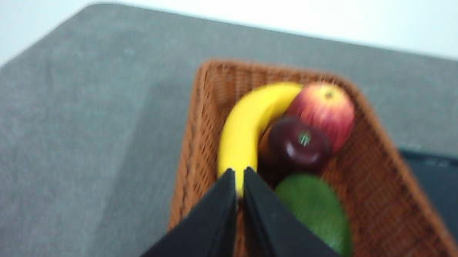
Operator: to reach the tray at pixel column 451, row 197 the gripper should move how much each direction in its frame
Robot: 223 mm right, 163 mm down, 206 mm forward
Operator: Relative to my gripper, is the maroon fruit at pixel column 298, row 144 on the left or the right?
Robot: Right
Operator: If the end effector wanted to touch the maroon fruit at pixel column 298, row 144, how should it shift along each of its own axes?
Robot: 49 mm right, 75 mm down, 161 mm forward
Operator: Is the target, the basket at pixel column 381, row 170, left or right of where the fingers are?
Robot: Right
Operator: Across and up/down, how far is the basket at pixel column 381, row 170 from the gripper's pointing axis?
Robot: 127 mm right, 106 mm down
